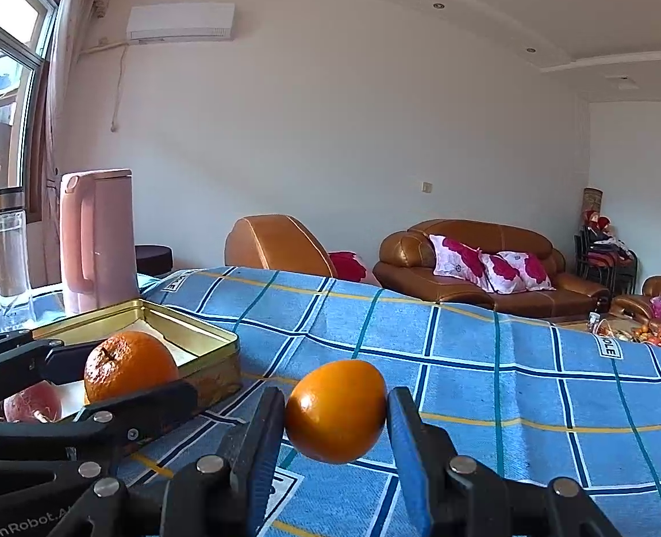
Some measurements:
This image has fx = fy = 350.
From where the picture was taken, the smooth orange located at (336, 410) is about 0.3 feet away.
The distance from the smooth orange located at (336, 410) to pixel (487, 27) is 12.2 feet.
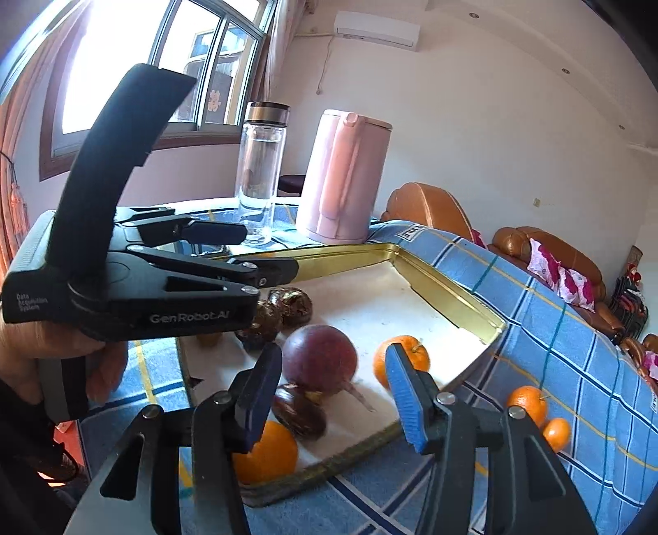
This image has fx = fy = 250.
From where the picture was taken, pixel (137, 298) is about 0.2 feet away.
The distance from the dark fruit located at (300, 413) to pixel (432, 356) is 0.5 feet.
